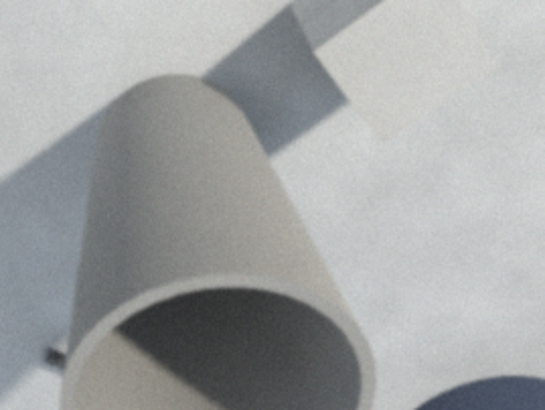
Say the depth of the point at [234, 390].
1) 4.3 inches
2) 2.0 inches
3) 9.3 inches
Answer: 3)
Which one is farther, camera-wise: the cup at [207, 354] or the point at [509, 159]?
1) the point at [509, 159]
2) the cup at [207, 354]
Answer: 1)
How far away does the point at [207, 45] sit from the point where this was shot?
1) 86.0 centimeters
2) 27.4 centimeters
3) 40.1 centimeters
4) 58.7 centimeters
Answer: 2)
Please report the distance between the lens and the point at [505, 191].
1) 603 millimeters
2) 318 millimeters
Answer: 2)
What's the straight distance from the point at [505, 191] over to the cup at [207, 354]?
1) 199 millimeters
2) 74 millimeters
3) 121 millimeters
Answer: 3)
